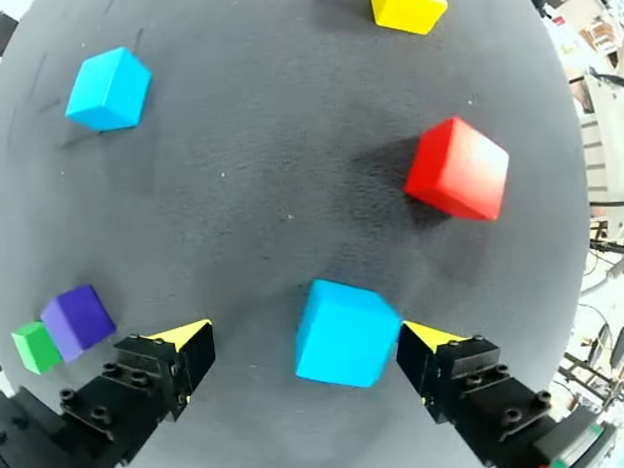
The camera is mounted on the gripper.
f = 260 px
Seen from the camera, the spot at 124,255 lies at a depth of 10.2 cm.
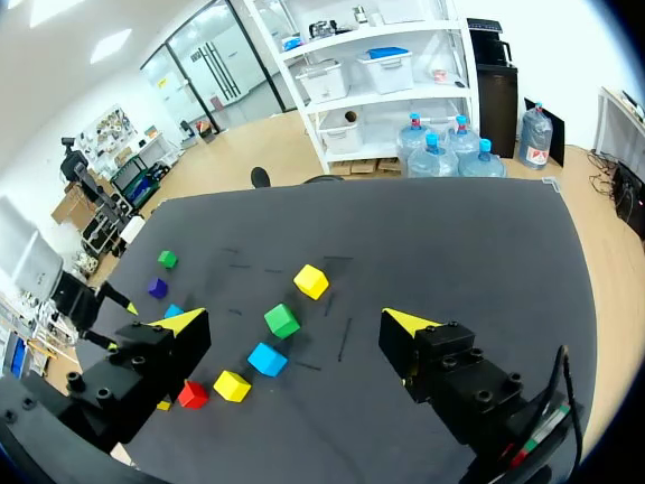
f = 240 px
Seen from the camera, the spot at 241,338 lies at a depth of 30.8 cm.
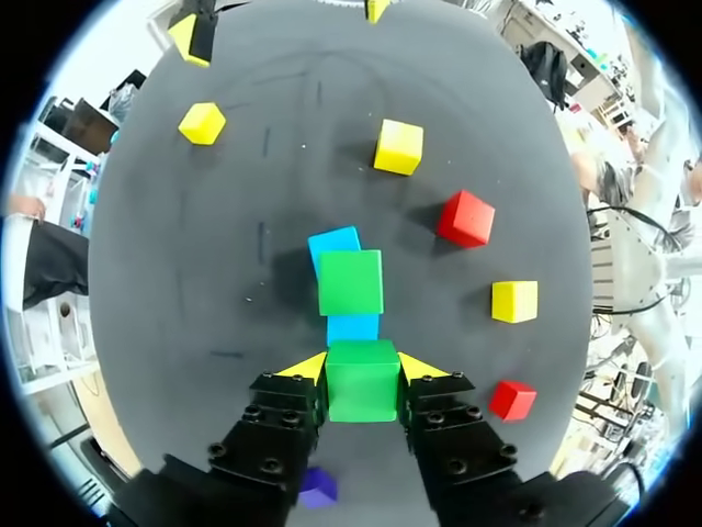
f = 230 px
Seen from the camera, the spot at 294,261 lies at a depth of 16.3 cm.
